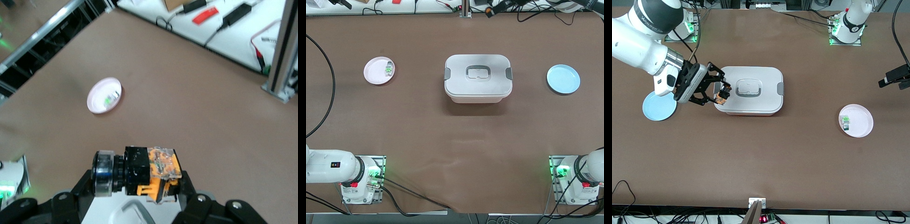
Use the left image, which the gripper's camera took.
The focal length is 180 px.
From the point at (x=71, y=135) to the switch at (x=151, y=175) it is 740 mm.
From where the picture was taken, the switch at (x=151, y=175) is about 136 mm away.
In camera coordinates, the point at (x=10, y=110) has a depth of 1100 mm.
